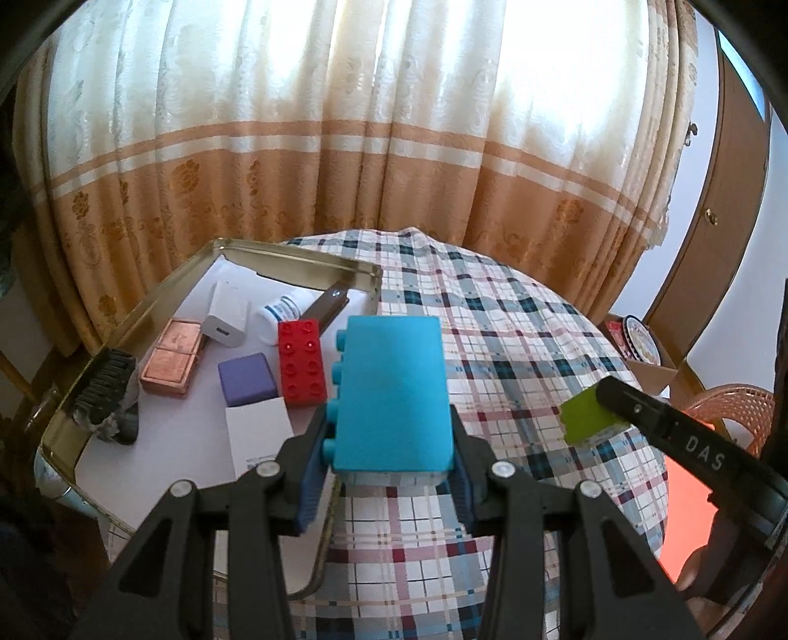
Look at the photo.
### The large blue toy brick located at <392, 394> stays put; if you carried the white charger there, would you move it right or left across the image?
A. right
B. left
A.

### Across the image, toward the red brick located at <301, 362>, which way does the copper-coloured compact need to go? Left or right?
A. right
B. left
A.

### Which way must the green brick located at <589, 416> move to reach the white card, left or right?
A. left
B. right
A.

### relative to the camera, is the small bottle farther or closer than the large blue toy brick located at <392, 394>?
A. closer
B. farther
B.

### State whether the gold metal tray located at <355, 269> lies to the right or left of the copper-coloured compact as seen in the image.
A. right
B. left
A.

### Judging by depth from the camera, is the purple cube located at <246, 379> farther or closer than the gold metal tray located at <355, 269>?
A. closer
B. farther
A.

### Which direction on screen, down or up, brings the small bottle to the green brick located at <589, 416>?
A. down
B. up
A.

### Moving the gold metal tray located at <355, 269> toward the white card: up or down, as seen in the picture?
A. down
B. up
A.

